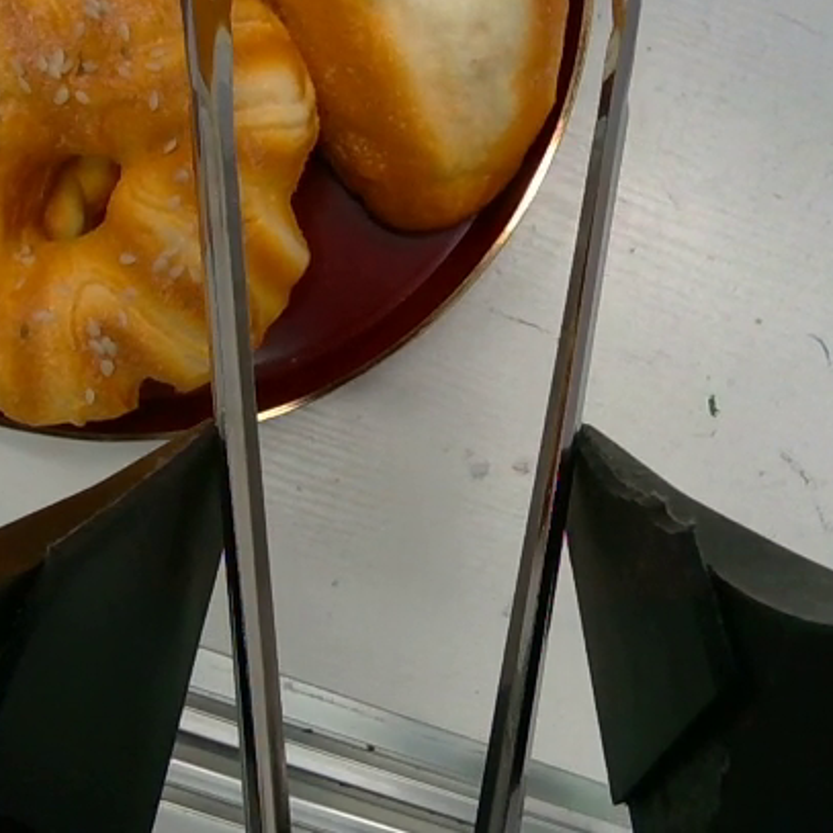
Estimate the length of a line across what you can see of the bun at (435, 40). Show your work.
True span: about 7.8 cm
Edge pixels: (295, 40), (561, 40)
Span in pixels = 561 - 295 = 266 px
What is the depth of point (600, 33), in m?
0.276
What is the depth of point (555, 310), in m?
0.288
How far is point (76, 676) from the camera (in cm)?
8.6
